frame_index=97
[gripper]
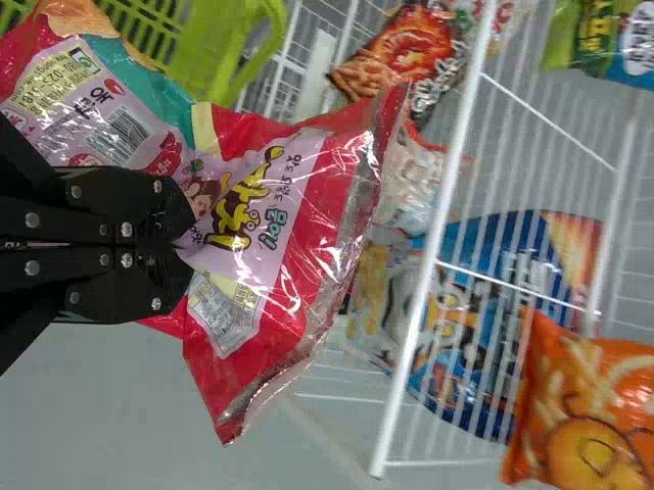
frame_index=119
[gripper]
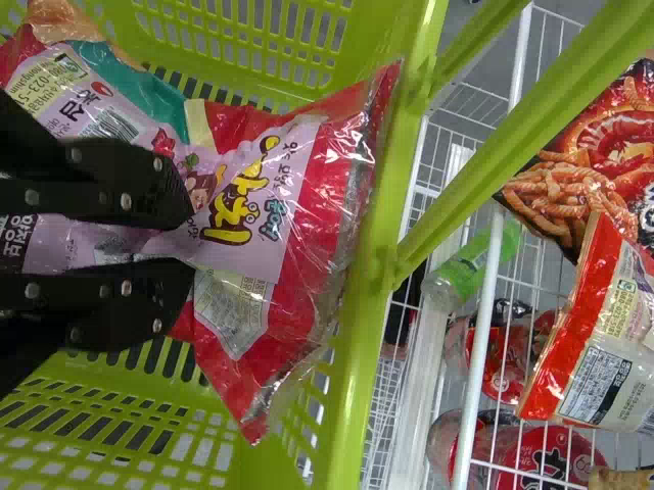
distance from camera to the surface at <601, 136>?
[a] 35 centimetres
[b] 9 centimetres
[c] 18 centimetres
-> [a] 35 centimetres
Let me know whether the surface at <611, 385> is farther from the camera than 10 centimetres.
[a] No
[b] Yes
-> [b] Yes
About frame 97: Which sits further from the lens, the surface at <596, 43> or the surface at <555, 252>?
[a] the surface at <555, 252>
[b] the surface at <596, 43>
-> [a] the surface at <555, 252>
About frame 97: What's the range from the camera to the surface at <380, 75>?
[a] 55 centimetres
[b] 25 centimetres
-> [a] 55 centimetres
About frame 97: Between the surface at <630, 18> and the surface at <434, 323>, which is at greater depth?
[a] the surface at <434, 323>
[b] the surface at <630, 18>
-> [a] the surface at <434, 323>
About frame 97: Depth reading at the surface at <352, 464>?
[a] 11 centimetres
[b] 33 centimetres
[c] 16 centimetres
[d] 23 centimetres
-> [b] 33 centimetres
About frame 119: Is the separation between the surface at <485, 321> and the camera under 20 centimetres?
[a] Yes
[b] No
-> [b] No
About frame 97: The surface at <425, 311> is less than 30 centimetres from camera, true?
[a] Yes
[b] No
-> [b] No
